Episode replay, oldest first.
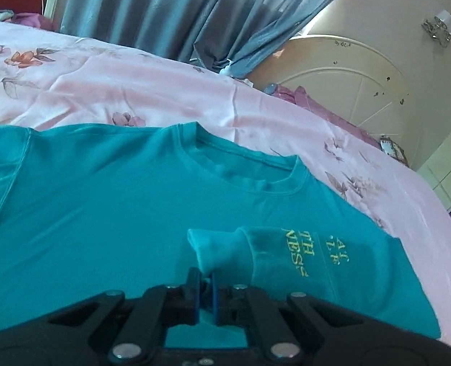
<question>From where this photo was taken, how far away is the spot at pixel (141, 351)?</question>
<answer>approximately 0.05 m</answer>
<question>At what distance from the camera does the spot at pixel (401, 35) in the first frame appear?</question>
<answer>approximately 1.32 m</answer>
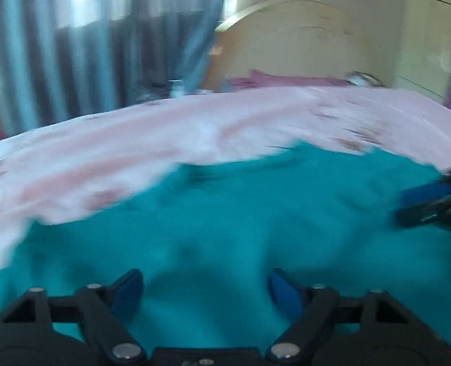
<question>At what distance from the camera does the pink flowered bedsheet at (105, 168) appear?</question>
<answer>approximately 0.26 m</answer>
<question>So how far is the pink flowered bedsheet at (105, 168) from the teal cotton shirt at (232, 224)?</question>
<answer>approximately 0.15 m</answer>
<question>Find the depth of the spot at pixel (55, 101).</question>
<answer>approximately 1.15 m</answer>
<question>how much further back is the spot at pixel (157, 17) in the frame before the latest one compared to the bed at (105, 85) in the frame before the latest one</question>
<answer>approximately 0.90 m</answer>
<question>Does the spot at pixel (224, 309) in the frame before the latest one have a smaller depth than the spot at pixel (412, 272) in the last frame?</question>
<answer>yes</answer>
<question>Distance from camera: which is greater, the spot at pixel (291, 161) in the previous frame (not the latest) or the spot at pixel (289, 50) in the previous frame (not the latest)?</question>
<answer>the spot at pixel (289, 50) in the previous frame (not the latest)</answer>
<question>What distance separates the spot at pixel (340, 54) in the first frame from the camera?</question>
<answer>approximately 1.44 m</answer>
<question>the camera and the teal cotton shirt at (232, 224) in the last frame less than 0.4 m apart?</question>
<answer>yes</answer>
